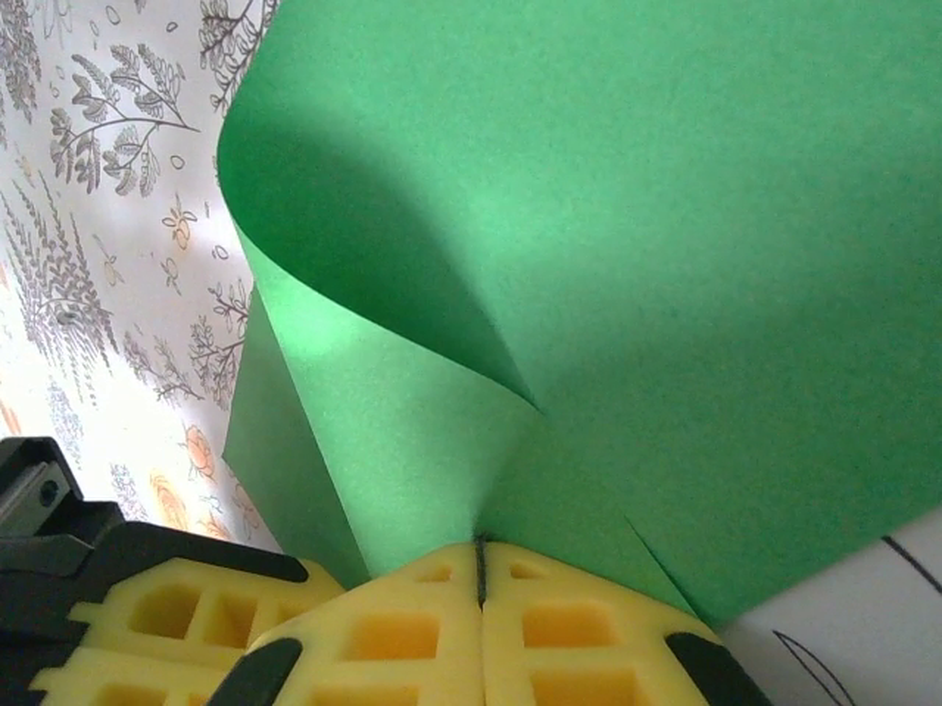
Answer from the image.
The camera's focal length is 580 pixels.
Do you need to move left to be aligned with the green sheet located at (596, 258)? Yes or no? no
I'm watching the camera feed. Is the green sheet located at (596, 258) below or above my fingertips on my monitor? above
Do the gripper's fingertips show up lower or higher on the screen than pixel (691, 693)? higher
